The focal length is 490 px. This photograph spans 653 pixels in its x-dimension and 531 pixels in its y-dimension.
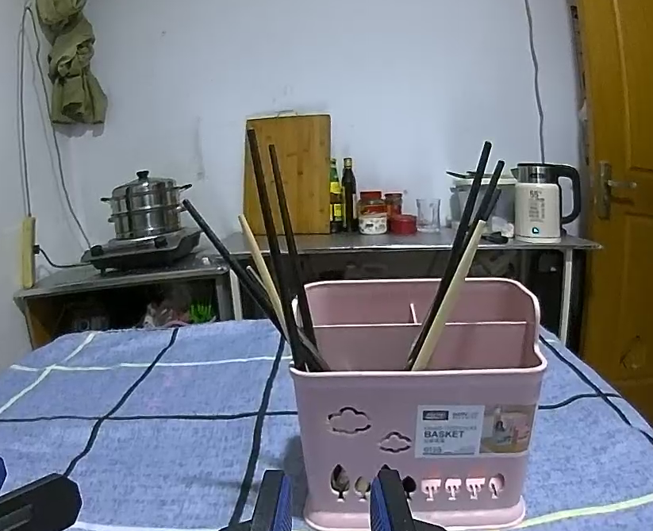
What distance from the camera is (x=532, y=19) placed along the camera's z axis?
1634 mm

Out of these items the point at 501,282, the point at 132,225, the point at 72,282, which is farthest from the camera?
the point at 132,225

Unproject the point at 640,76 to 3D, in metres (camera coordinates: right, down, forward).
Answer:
(1.029, -0.696, 1.312)

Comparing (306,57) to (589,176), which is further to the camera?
(306,57)

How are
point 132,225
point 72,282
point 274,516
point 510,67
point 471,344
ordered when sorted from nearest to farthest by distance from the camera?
point 274,516
point 471,344
point 72,282
point 132,225
point 510,67

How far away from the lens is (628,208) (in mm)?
1387

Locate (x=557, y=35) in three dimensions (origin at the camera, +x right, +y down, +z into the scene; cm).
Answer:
(89.0, -96.1, 163.9)

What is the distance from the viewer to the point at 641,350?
1.469m

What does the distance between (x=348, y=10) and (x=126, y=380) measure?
162.6 centimetres

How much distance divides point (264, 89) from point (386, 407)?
1.677m

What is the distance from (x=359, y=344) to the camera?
0.298 metres

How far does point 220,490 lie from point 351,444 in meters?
0.120

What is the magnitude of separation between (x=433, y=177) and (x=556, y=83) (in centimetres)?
65.0

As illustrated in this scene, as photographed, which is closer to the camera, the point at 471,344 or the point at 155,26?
the point at 471,344

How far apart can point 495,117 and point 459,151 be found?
205 mm

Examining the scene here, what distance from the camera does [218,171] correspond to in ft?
5.865

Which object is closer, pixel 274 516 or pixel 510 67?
pixel 274 516

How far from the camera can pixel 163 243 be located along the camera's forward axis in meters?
1.381

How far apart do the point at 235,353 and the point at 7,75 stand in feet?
4.679

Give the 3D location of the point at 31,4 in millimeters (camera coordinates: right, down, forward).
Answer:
(-1043, -1022, 1362)

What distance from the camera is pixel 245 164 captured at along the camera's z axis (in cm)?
177.7

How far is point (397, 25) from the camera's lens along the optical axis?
1677 millimetres

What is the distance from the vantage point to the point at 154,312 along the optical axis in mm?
1447
